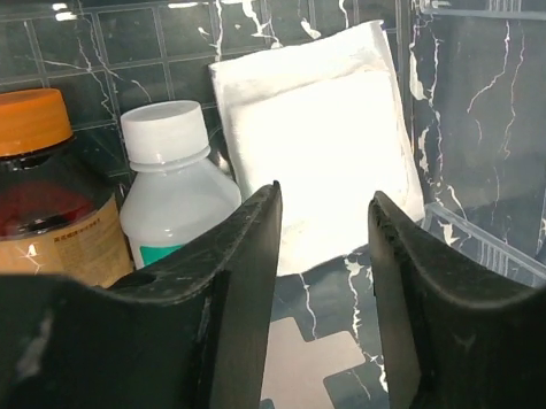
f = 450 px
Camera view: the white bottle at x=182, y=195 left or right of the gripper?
left

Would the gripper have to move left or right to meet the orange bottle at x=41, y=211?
left

